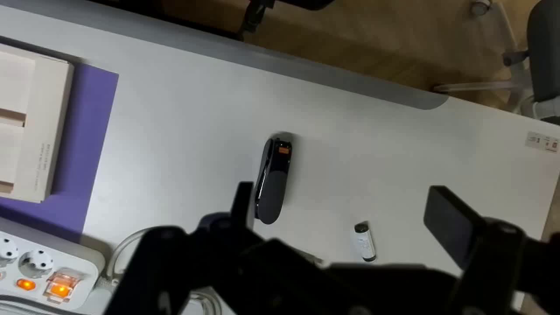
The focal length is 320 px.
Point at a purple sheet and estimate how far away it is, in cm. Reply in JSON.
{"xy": [85, 144], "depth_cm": 44.4}
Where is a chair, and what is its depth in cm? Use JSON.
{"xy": [543, 52], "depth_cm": 81.6}
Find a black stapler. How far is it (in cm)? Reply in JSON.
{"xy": [275, 183], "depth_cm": 46.4}
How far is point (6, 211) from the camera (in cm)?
43.0
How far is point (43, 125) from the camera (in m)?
0.402
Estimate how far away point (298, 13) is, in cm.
121.0
